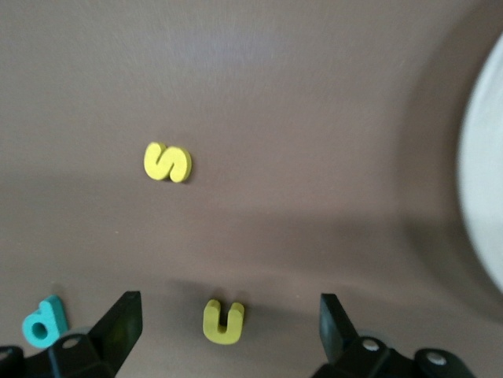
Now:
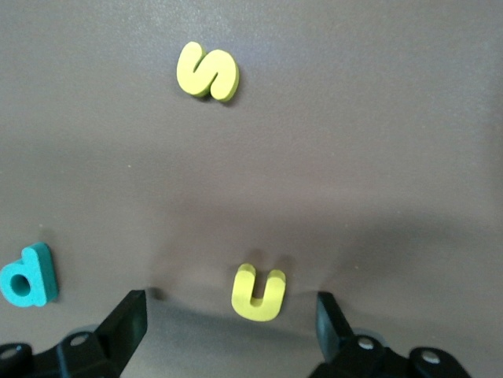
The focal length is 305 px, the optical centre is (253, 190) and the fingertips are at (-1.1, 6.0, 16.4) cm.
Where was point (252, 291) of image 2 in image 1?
[219, 320]
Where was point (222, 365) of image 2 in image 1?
out of view
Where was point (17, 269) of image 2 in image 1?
[36, 318]
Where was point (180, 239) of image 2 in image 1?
[160, 285]
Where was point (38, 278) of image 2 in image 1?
[53, 324]
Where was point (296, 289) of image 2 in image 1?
[253, 316]
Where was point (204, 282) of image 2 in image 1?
[182, 316]
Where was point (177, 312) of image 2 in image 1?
[164, 341]
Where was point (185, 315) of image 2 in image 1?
[171, 343]
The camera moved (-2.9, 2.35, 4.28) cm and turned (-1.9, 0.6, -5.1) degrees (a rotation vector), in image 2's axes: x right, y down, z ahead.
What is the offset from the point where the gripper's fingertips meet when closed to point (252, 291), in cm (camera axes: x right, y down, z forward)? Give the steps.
In image 1: (219, 320)
Lens distortion: small
Without the rotation = (219, 320) rotated by (1.9, -0.6, 5.1) degrees = (205, 305)
Parallax in x = 205 - 252 = -47 px
Pixels from centre = 205 - 253 = -48 px
Depth = (focal length × move right - pixels from centre × move ahead) / parallax = (305 × (-2.9) - (-48) × 4.28) / (-47) = (-884.5 - (-205.44)) / (-47) = -679.06 / (-47) = 14.4 cm
Right of the camera = (x - centre x) × depth / focal length = (252 - 253) × 14.4 / 305 = 0.0 cm
Down from the camera = (y - centre y) × depth / focal length = (291 - 190) × 14.4 / 305 = 4.8 cm
Offset = (right, down, depth) - fingertips = (0.0, 4.8, 14.4) - (-1.1, 6.0, 16.4) = (1.1, -1.2, -2.0) cm
Between the fingers? maybe
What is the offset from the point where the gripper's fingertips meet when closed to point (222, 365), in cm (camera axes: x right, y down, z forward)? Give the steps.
In image 1: out of view, so can't triangulate
Depth by eye ≈ 15.8 cm
Right of the camera = (x - centre x) × depth / focal length = (222 - 253) × 15.8 / 305 = -1.6 cm
Down from the camera = (y - centre y) × depth / focal length = (365 - 190) × 15.8 / 305 = 9.1 cm
Offset = (right, down, depth) - fingertips = (-1.6, 9.1, 15.8) - (-1.1, 6.0, 16.4) = (-0.5, 3.1, -0.6) cm
Between the fingers? no
